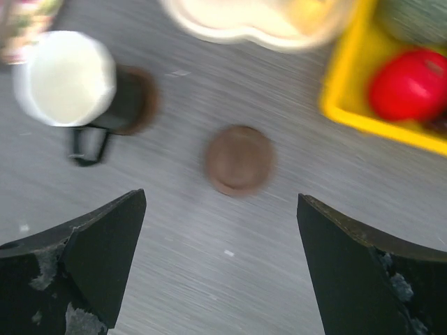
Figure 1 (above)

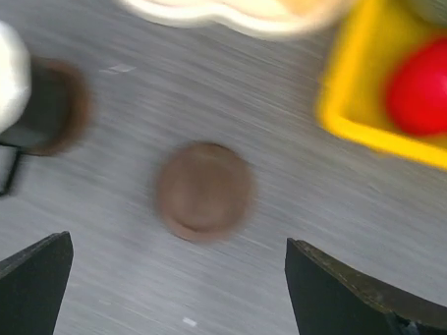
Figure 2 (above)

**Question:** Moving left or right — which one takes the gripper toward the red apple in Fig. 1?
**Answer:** Right.

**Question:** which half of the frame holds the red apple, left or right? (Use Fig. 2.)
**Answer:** Right.

